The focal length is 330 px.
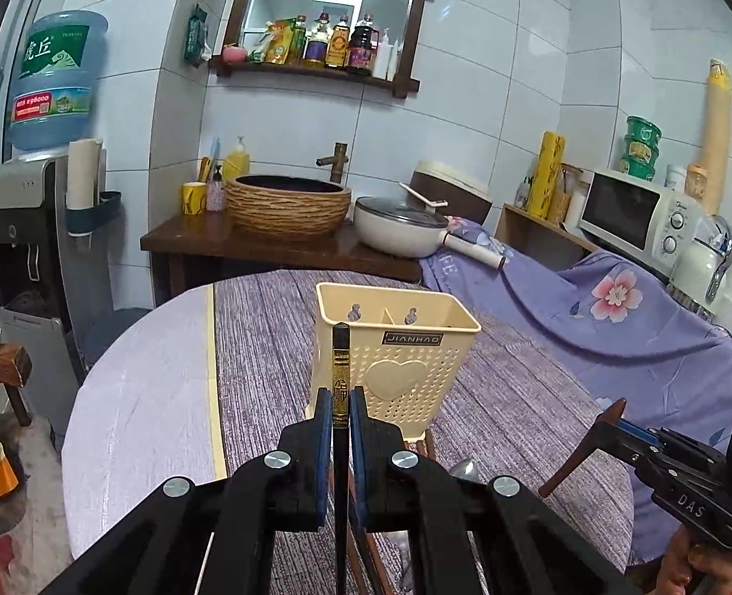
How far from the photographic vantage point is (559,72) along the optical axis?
3.483 ft

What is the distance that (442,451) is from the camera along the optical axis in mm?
336

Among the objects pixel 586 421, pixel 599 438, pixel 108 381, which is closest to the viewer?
pixel 599 438

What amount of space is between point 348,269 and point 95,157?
2.358ft

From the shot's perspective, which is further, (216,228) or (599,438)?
(216,228)

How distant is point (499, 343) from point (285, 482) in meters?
0.59

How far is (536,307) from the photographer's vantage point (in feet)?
2.67

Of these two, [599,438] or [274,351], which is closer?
[599,438]

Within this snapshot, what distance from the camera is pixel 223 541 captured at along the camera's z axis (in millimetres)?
43

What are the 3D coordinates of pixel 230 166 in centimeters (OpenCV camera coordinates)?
(-47.8, -47.8, 104.6)

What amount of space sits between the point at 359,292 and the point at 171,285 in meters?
0.76

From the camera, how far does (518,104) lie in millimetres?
1134

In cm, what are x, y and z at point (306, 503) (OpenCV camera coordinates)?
(-1.3, 4.6, 6.2)

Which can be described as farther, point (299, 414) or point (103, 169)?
point (103, 169)

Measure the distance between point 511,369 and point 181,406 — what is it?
0.50 metres

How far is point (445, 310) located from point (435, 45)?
1.22m

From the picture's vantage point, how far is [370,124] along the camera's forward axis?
3.689 ft

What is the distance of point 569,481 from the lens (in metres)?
0.30

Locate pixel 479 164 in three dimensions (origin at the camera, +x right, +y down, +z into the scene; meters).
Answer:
(0.485, -0.560, 1.247)

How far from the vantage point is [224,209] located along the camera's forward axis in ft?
3.45

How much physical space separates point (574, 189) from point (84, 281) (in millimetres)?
1683

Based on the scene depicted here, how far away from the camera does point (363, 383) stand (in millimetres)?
283

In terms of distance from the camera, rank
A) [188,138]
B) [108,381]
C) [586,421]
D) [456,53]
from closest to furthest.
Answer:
[108,381], [586,421], [188,138], [456,53]
